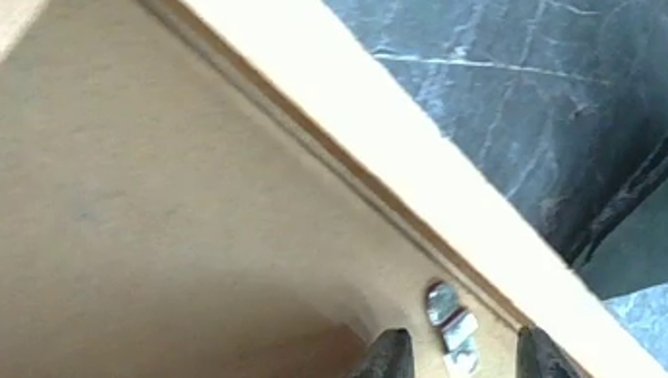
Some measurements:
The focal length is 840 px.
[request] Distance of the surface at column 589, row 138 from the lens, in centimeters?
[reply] 20.7
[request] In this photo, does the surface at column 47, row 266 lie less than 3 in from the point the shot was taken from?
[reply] No
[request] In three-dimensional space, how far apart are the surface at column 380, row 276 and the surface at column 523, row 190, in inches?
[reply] 2.2
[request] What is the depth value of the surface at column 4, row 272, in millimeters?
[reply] 113
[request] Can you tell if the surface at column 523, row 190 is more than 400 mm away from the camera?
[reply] No
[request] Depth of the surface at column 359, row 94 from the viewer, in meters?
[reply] 0.134
